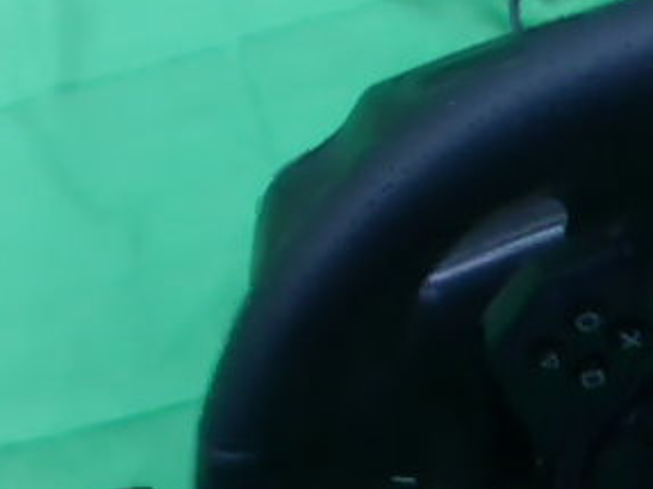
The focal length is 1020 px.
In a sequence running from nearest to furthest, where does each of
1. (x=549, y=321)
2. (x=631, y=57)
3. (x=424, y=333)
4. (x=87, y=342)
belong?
(x=631, y=57) < (x=549, y=321) < (x=424, y=333) < (x=87, y=342)

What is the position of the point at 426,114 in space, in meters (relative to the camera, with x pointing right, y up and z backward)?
(0.022, 0.028, -0.221)

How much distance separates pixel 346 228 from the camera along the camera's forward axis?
22.3 centimetres

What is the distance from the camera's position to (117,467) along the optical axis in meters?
0.483

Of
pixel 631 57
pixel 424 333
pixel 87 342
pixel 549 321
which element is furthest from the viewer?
pixel 87 342

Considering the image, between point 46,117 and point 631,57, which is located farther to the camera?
point 46,117

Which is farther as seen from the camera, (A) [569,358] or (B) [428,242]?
(A) [569,358]

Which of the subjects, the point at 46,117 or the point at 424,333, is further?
the point at 46,117

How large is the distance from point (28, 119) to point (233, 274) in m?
0.150

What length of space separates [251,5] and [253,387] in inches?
13.99

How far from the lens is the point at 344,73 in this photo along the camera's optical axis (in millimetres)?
532

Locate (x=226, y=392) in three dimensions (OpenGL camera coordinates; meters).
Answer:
(-0.024, -0.035, -0.244)

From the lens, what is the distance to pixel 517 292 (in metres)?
0.261

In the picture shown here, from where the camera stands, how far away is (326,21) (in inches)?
21.40

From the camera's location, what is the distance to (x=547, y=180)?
223 mm

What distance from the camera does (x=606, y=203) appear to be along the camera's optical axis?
9.38 inches

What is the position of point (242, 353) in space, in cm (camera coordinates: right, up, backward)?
(-2.0, -2.5, -23.9)

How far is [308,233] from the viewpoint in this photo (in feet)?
0.755

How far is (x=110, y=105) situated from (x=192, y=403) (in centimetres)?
17.0

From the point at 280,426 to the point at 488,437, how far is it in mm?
119

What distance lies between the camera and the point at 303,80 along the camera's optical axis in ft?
1.753

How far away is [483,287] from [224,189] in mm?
228

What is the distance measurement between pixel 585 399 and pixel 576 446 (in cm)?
1.7
